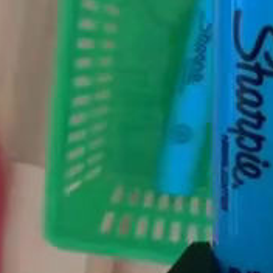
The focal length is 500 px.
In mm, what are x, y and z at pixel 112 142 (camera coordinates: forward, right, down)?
(234, -10, 3)

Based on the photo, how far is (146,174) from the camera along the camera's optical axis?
24.2cm

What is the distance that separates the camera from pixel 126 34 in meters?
0.23

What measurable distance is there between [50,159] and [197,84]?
2.78 inches

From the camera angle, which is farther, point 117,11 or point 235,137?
point 117,11

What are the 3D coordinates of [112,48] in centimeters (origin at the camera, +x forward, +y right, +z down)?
(22.4, -0.9, -3.7)

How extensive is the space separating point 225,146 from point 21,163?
0.17 m

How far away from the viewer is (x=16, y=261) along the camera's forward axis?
260mm

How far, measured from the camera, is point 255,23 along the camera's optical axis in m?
0.09

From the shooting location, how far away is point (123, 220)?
210 millimetres

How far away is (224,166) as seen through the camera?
9.4cm

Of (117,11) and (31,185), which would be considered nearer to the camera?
(117,11)

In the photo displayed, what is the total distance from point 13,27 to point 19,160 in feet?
0.20

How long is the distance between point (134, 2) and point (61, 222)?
102mm

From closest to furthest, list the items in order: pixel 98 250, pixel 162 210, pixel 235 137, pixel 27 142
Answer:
pixel 235 137
pixel 98 250
pixel 162 210
pixel 27 142

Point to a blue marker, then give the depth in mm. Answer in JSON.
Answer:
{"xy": [253, 132], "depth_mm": 90}

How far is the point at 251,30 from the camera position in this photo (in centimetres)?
8.9

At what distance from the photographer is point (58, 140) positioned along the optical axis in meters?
0.18
